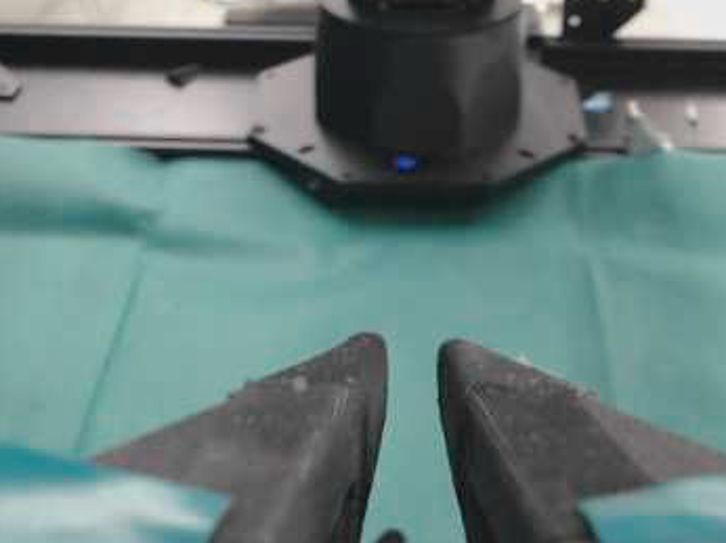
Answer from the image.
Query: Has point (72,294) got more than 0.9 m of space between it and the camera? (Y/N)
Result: N.
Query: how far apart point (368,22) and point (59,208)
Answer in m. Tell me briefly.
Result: In the real scene, point (368,22) and point (59,208) are separated by 0.195 m, point to point.
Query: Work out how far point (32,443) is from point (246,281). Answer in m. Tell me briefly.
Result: Point (32,443) and point (246,281) sit about 0.155 m from each other.
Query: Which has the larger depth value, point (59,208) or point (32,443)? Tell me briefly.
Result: Checking point (59,208) against point (32,443), the farther from the camera turns out to be point (59,208).
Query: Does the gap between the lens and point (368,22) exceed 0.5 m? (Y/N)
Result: Y.
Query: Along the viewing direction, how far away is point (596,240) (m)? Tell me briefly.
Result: Looking through the camera, point (596,240) is about 0.714 m away.
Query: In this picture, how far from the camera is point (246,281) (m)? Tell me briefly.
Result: In camera coordinates, point (246,281) has a depth of 0.681 m.
